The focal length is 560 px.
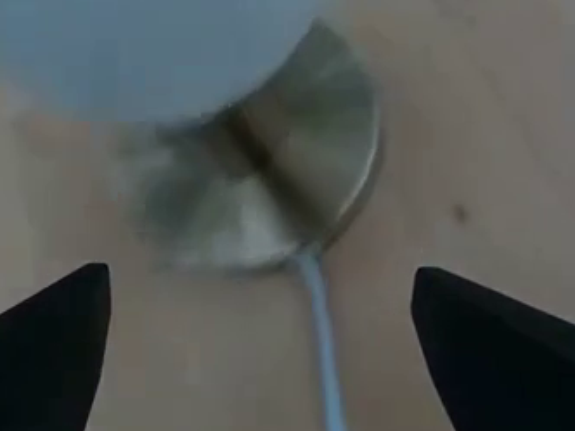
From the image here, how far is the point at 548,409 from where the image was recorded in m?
0.077

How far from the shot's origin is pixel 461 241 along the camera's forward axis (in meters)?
0.189

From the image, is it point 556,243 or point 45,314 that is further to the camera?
point 556,243

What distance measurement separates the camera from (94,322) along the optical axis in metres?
0.092

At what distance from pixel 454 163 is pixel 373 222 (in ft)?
0.107

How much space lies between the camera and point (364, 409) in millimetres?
183

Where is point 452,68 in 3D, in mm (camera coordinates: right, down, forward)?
(56, -51, 202)

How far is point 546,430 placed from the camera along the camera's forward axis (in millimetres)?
77

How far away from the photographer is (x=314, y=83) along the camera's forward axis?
0.208m

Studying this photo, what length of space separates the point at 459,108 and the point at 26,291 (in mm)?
174

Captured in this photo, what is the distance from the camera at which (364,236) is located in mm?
195

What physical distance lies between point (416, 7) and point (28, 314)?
0.588 feet

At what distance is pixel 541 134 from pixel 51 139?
183mm

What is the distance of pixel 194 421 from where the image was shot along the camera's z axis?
191 millimetres

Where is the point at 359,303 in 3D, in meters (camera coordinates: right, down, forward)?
(0.022, 0.028, 0.190)

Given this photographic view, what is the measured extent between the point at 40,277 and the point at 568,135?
19.3 cm

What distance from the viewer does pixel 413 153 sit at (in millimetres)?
198

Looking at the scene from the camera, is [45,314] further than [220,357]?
No

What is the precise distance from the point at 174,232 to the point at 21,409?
0.468ft

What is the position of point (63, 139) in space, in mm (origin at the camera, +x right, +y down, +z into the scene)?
(-94, -32, 225)
